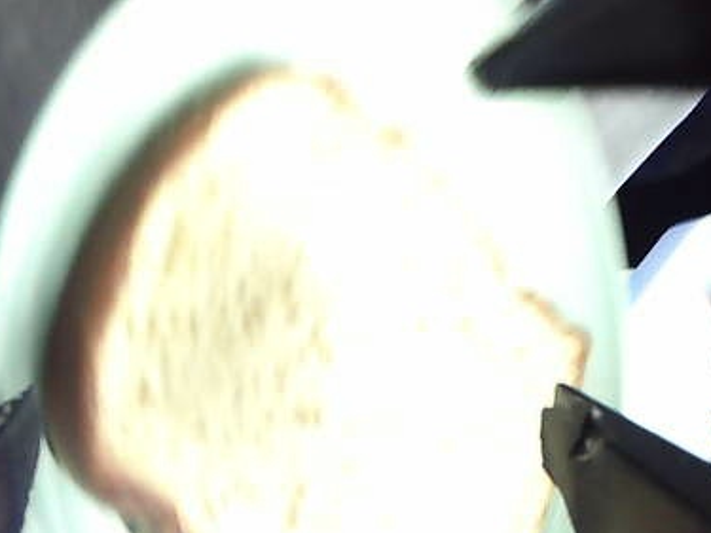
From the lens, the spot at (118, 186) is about 17.1 centimeters away.
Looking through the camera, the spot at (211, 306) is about 17.7 centimeters away.
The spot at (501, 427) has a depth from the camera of 21.4 centimeters.
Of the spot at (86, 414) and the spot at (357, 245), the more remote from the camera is the spot at (357, 245).
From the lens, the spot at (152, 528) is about 17.0 centimeters away.
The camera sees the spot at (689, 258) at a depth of 49.3 centimeters.
